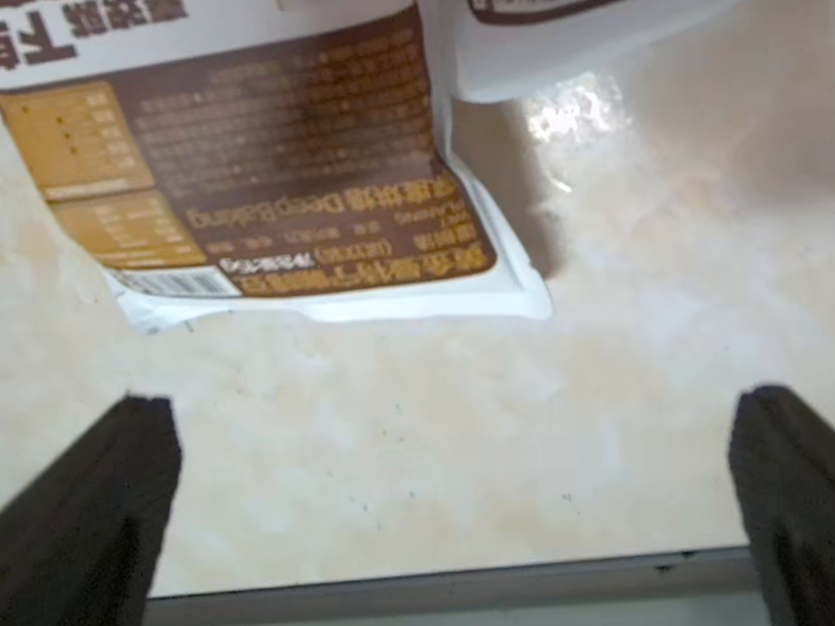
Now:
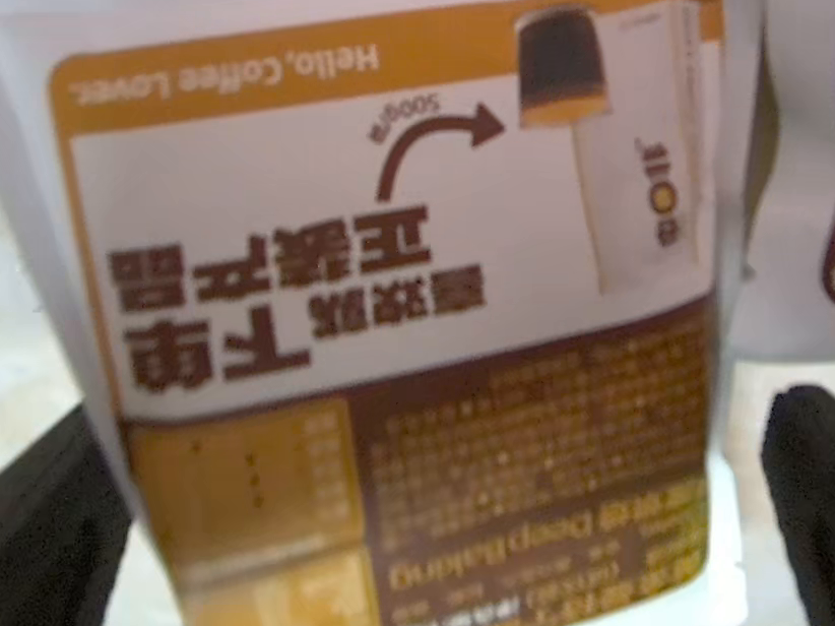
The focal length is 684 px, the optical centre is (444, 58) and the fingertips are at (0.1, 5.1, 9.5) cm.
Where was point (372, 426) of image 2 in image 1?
[132, 105]
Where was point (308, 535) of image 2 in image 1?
[114, 178]
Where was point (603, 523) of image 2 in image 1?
[353, 205]
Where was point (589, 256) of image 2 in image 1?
out of view
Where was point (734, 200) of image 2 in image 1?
out of view
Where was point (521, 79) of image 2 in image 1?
out of view
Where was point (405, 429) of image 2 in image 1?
[157, 109]
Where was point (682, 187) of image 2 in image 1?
out of view
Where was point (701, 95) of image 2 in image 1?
out of view
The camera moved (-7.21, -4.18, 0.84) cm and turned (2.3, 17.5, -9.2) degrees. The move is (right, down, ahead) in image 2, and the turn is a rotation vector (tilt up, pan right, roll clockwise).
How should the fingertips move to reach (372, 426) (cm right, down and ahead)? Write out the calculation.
In image 1: (132, 105)
Lens distortion: small
Corrected for the turn = (132, 105) rotated by (-2.3, -17.5, 9.2) degrees = (-180, 65)
Disparity in x = -180 - 372 = -552 px
Pixels from centre = -180 - 444 = -624 px
Depth = (focal length * move right - pixels from centre * move ahead) / disparity = (684 * (-7.21) - (-624) * 0.84) / (-552) = (-4931.64 - (-524.16)) / (-552) = -4407.48 / (-552) = 8.0 cm
Right of the camera: about -0.9 cm
Down from the camera: about 4.0 cm
Offset = (right, down, depth) - fingertips = (-0.9, 4.0, 8.0) - (0.1, 5.1, 9.5) = (-1.0, -1.1, -1.5) cm
Between the fingers? maybe
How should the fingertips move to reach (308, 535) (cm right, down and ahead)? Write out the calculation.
In image 1: (114, 178)
Lens distortion: small
Corrected for the turn = (114, 178) rotated by (-2.3, -17.5, 9.2) degrees = (-226, 152)
Disparity in x = -226 - 308 = -534 px
Pixels from centre = -226 - 444 = -670 px
Depth = (focal length * move right - pixels from centre * move ahead) / disparity = (684 * (-7.21) - (-670) * 0.84) / (-534) = (-4931.64 - (-562.8)) / (-534) = -4368.84 / (-534) = 8.2 cm
Right of the camera: about -1.6 cm
Down from the camera: about 5.3 cm
Offset = (right, down, depth) - fingertips = (-1.6, 5.3, 8.2) - (0.1, 5.1, 9.5) = (-1.7, 0.2, -1.3) cm
Between the fingers? yes
